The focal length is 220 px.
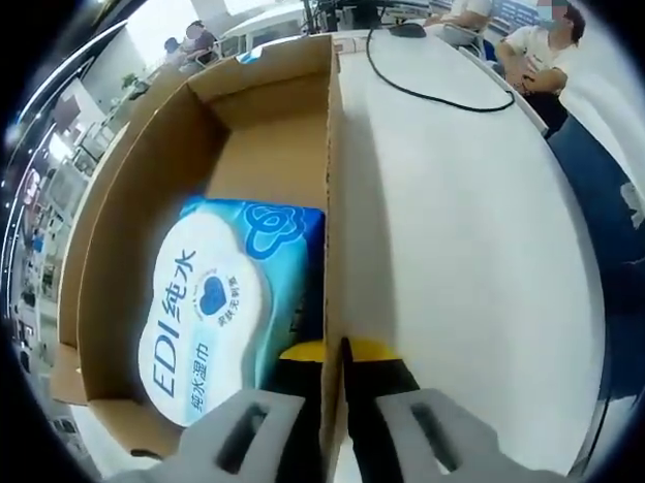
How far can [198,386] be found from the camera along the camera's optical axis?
0.066m

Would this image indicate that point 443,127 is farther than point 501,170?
Yes

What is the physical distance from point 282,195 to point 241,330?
11.7 centimetres

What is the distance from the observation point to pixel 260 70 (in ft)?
0.488

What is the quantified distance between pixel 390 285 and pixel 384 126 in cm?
14.9

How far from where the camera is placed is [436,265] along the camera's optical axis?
0.417 ft

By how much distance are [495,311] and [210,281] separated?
166mm

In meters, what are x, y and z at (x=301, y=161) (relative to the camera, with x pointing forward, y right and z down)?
(0.178, -0.019, -0.068)

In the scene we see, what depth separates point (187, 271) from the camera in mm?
86

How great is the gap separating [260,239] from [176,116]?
0.169 meters

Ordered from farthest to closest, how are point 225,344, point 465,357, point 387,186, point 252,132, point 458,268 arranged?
1. point 252,132
2. point 387,186
3. point 458,268
4. point 465,357
5. point 225,344

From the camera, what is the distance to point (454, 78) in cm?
21.2

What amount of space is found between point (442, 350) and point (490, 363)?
40 millimetres

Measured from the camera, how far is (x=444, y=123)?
0.175 meters

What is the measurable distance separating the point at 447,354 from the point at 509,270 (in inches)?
2.98

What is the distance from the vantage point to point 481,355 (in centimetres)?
9.8

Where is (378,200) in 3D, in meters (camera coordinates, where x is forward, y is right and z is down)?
(0.153, 0.041, -0.030)

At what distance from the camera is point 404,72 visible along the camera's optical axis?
22.7 centimetres

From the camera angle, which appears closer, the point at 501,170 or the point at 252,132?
the point at 501,170

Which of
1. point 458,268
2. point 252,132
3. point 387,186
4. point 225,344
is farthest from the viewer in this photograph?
point 252,132

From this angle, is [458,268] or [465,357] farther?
[458,268]

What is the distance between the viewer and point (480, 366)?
3.73 inches

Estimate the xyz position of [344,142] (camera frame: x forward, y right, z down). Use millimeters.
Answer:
(182, 19, -89)
